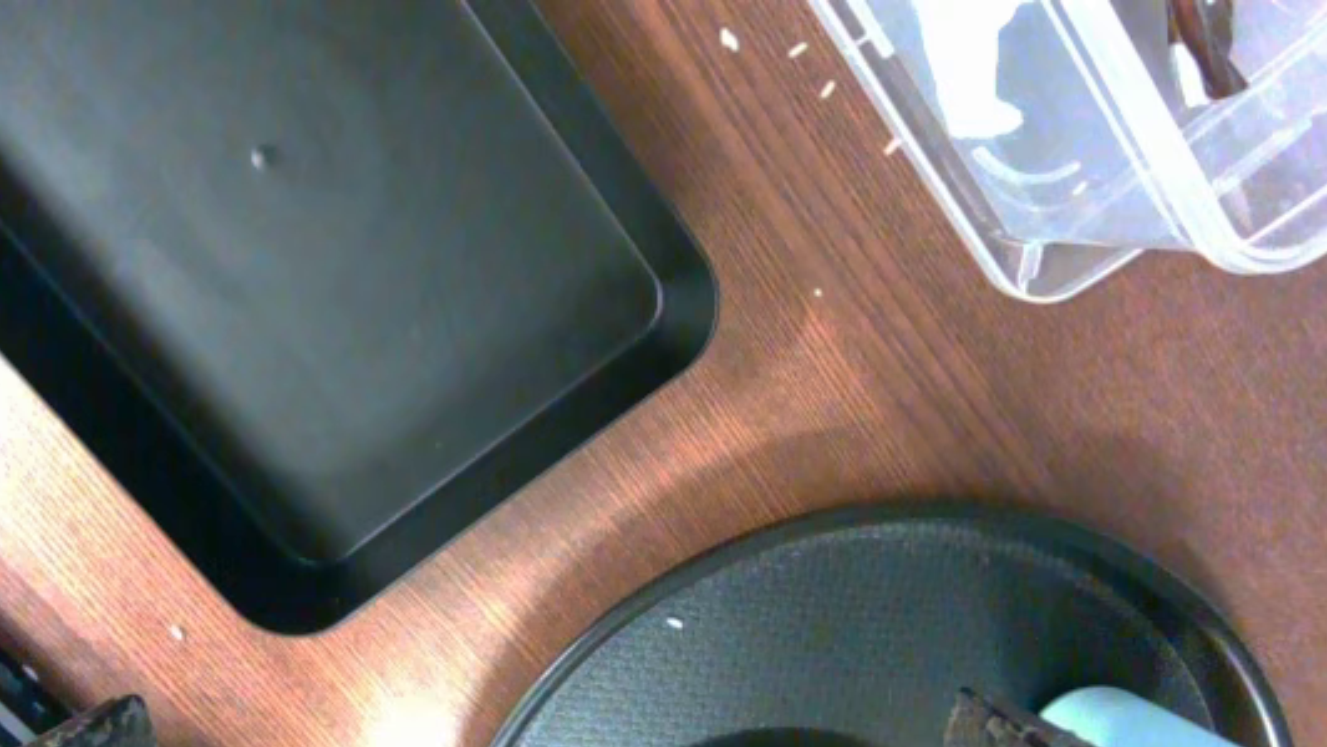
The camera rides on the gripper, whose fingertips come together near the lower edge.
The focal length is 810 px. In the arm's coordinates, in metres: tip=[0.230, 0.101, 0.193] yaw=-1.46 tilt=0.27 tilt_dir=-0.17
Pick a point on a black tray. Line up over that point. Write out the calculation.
Black tray: at (763, 683)
Going straight down, the gripper lands at: (514, 433)
Offset right in the image ≈ 0.100 m
Offset up in the image ≈ -0.104 m
Image right, in the arm's axes = (cos(yaw), sin(yaw)) = (cos(-1.46), sin(-1.46)) = (0.111, -0.994)
Image up, in the arm's axes = (-sin(yaw), cos(yaw)) = (0.994, 0.111)
Move = offset right × image right + offset up × image up = 0.100 × (0.111, -0.994) + (-0.104) × (0.994, 0.111) = (-0.092, -0.111) m
Goal = tip + move = (0.230, 0.101) + (-0.092, -0.111) = (0.138, -0.010) m
Length of the move = √((-0.092)² + (-0.111)²) = 0.144 m
Lined up to begin with (within 0.02 m)? 0.144 ≥ 0.02, so no
